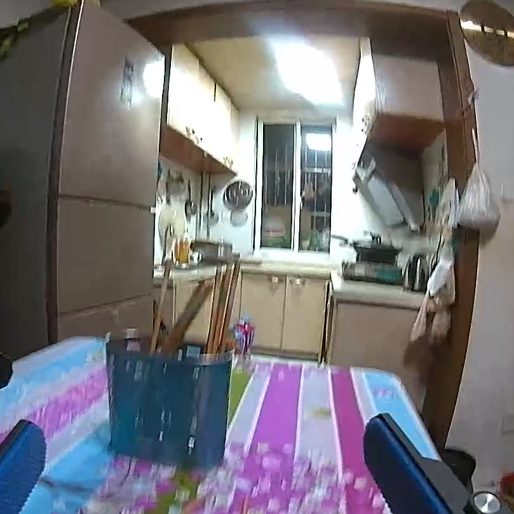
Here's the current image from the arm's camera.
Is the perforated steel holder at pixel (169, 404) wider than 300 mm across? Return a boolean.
False
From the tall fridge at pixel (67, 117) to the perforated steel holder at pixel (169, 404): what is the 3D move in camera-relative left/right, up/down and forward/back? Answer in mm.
Right 361 mm, down 671 mm and back 562 mm.
